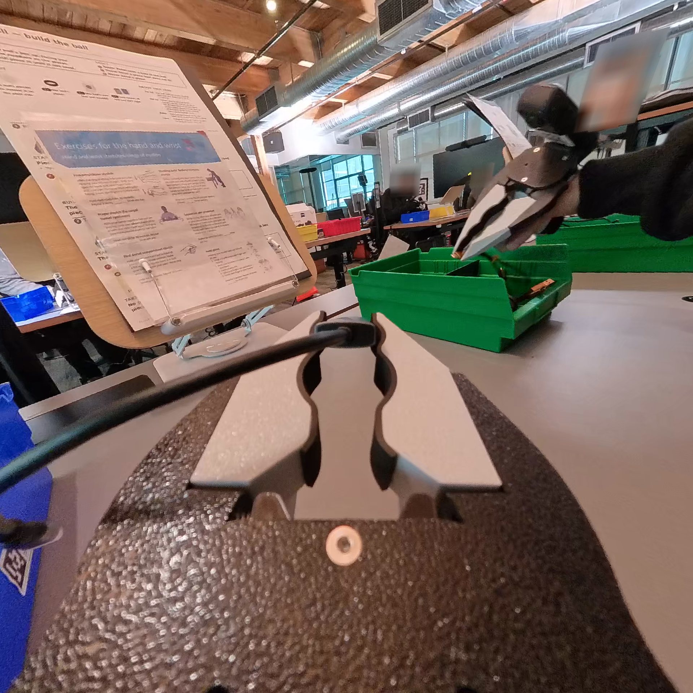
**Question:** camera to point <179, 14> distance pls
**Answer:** approximately 329.7 centimetres

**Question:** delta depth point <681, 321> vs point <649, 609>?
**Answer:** approximately 24.2 centimetres

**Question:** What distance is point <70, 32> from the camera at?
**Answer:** approximately 354.1 centimetres

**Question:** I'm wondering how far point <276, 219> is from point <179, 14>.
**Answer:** approximately 483.4 centimetres

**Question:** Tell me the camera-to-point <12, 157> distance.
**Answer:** approximately 105.9 centimetres

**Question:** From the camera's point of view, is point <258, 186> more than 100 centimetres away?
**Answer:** no

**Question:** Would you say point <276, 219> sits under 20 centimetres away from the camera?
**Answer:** no

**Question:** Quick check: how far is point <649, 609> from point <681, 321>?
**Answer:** approximately 41.4 centimetres

